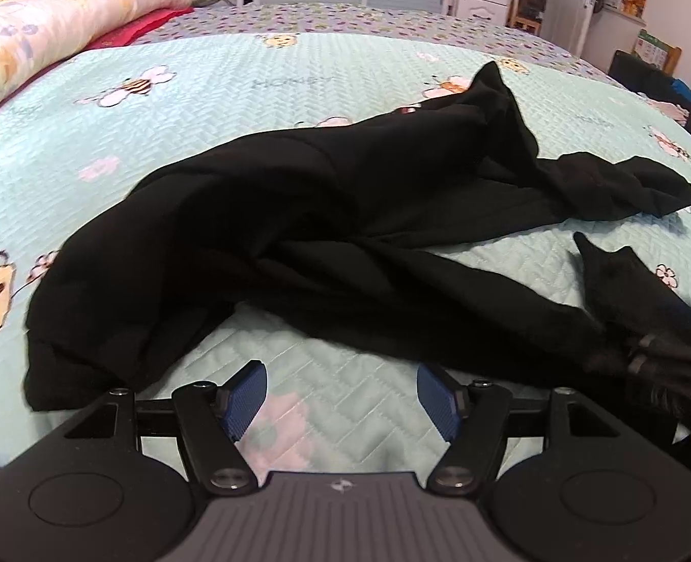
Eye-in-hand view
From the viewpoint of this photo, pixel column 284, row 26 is 86.3 cm away.
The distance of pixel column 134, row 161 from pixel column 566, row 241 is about 43.7 cm.
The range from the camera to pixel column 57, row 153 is 35.9 cm.
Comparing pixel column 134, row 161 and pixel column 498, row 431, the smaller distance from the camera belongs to pixel column 498, row 431.
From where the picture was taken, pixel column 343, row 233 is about 22.6 cm away.
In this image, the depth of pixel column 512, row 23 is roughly 215.7 cm.
